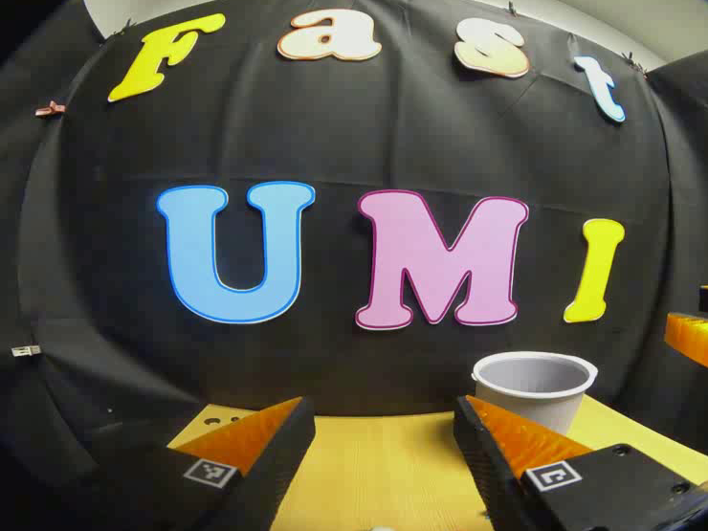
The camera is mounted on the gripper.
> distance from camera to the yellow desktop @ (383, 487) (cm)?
44.4cm.
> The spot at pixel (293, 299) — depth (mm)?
636mm.
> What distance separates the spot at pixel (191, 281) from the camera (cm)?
62.6cm.
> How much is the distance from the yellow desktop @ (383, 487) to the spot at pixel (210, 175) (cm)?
81.9cm.
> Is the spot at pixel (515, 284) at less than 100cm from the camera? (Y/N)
Y.
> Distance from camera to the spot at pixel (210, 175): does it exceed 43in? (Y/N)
N.
